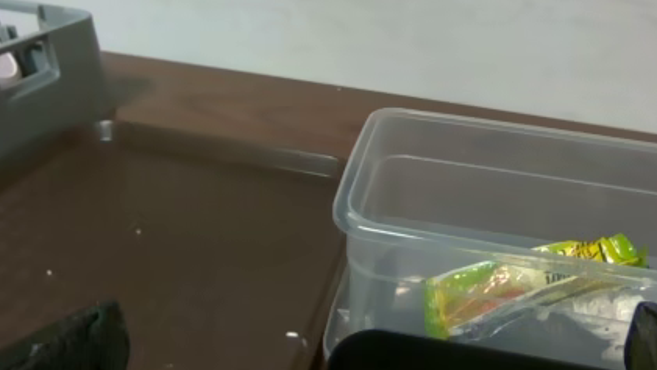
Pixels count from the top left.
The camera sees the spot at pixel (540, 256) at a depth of 21.4 centimetres.
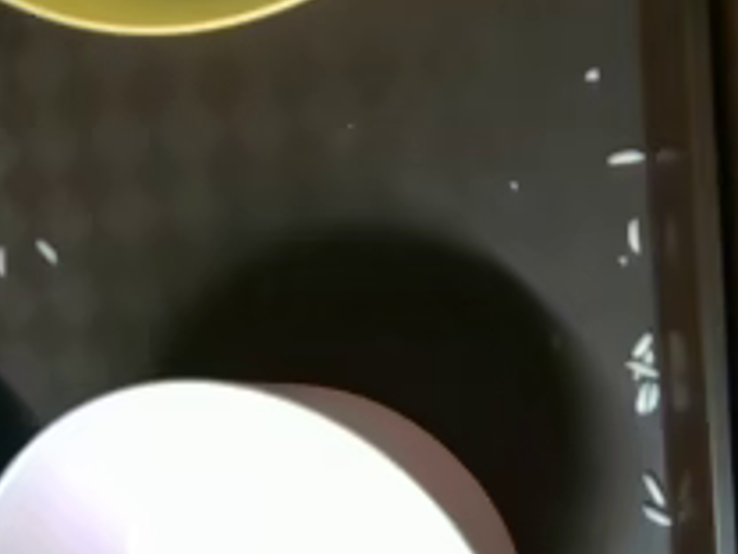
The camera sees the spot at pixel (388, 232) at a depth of 24.2 centimetres.
